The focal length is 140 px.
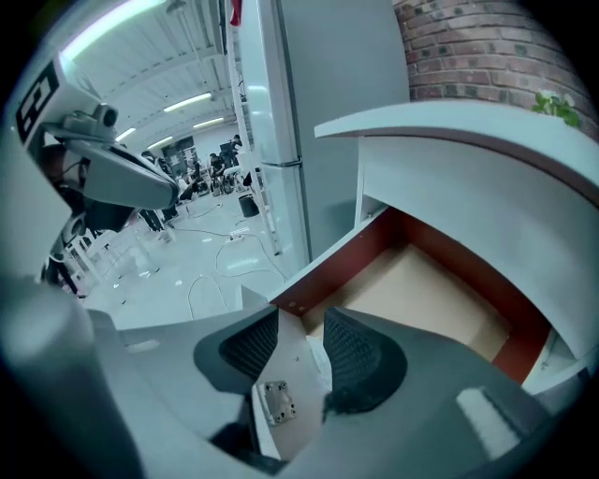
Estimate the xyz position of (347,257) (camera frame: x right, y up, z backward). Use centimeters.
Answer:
(7.5, -3.1, -22.8)

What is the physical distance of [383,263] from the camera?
250 millimetres

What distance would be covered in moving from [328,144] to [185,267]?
1.491 metres

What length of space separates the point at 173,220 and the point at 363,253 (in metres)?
3.289

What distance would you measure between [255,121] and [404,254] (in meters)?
0.611

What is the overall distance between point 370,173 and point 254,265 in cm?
102.7

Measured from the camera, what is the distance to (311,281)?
0.223m

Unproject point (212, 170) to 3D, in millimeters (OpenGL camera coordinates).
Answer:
(-2393, 1826, -3193)

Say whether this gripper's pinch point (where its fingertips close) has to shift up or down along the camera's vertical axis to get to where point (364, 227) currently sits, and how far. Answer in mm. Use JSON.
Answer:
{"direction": "up", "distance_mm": 71}

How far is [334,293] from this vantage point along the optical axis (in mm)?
263

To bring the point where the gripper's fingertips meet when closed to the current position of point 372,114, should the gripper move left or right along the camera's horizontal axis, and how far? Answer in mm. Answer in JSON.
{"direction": "right", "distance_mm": 57}

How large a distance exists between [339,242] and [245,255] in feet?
3.515

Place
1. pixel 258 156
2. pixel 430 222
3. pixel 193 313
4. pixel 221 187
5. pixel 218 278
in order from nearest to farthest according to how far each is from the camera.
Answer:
pixel 430 222, pixel 258 156, pixel 193 313, pixel 218 278, pixel 221 187

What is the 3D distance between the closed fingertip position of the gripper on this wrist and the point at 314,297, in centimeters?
15.3

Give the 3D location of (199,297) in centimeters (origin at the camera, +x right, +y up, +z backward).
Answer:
(-72.8, -41.8, -83.1)

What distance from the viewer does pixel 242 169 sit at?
111.9 centimetres

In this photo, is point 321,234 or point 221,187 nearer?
point 321,234

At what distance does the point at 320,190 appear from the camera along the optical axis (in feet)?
1.274

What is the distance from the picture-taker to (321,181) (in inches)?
14.78

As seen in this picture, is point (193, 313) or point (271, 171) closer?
point (271, 171)

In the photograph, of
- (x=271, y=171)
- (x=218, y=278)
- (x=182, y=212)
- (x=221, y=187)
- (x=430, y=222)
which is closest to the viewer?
(x=430, y=222)

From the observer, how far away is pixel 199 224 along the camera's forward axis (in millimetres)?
1777

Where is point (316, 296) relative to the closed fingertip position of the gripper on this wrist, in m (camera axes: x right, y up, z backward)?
(0.033, -0.052, -0.143)

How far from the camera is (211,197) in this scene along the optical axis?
113.37 inches

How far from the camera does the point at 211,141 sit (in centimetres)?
345.0

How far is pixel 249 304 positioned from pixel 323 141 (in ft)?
1.265

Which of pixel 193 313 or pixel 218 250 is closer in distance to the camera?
pixel 193 313
